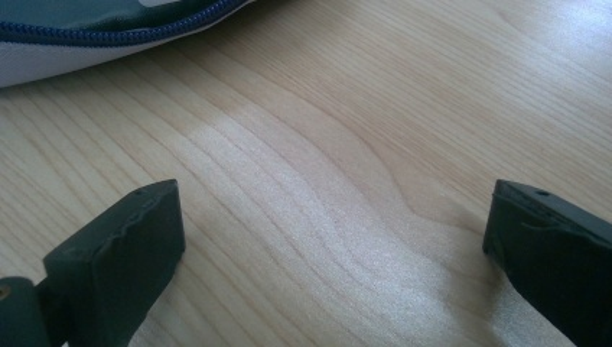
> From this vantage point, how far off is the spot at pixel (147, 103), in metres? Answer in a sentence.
The depth of the spot at pixel (147, 103) is 0.121 metres.
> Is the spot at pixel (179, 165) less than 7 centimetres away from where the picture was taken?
no
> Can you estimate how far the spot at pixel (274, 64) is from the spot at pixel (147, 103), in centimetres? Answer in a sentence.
The spot at pixel (274, 64) lies at a distance from the spot at pixel (147, 103) of about 5.2 centimetres.
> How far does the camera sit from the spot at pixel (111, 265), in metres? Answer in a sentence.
The camera is separated from the spot at pixel (111, 265) by 0.056 metres.
